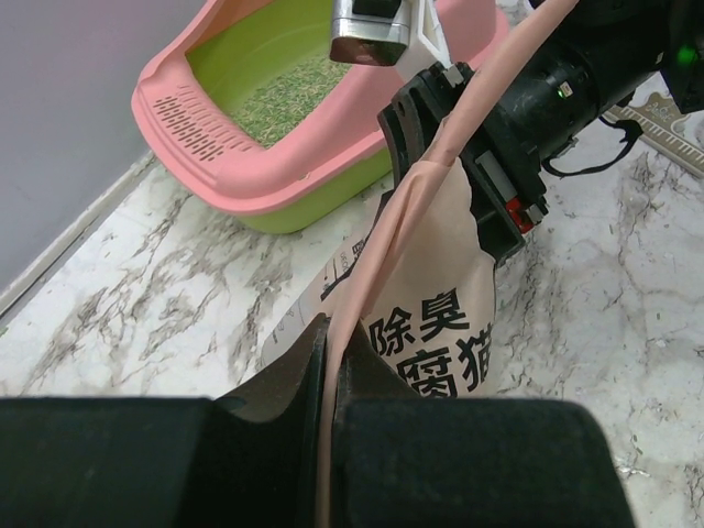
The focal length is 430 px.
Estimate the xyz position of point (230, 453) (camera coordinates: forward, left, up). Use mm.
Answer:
(38, 11, -16)

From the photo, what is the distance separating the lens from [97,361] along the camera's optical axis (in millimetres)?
403

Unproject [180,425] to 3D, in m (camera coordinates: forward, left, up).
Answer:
(0.032, 0.013, -0.012)

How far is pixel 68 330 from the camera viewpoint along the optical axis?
0.42 metres

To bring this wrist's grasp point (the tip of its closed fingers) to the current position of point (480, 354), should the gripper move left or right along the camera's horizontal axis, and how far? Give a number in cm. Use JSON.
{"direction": "right", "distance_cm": 6.1}

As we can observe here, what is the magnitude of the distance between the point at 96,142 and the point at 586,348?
54.8 centimetres

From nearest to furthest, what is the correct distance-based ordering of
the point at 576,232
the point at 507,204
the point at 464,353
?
the point at 464,353 → the point at 507,204 → the point at 576,232

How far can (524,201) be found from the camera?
0.22 m

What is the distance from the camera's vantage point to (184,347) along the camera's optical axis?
1.297ft

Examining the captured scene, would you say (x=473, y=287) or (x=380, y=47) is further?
(x=380, y=47)

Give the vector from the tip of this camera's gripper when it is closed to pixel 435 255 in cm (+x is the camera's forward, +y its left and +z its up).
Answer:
(2.6, -3.9, 2.4)

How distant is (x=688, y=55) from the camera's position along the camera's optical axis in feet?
0.69

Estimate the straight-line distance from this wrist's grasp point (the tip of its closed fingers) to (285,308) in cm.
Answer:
25.7

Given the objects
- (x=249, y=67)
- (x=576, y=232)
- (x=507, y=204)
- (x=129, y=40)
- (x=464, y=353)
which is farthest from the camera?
(x=249, y=67)

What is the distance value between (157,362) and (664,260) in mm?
455

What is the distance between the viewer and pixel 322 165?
36.5 centimetres

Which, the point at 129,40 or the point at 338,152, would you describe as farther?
the point at 129,40

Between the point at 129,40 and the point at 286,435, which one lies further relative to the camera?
the point at 129,40

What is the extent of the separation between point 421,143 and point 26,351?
1.439 ft

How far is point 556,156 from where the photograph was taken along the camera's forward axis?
0.24 meters

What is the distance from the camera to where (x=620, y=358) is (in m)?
0.33

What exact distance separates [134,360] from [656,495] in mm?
426

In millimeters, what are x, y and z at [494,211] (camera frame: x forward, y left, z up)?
(217, -70, 29)

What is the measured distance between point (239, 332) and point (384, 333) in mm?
248

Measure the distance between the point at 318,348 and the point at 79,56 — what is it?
0.50 m

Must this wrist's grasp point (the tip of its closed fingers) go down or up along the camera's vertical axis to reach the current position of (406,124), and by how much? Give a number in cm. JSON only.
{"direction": "up", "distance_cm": 9.1}

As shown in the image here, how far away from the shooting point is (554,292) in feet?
1.20
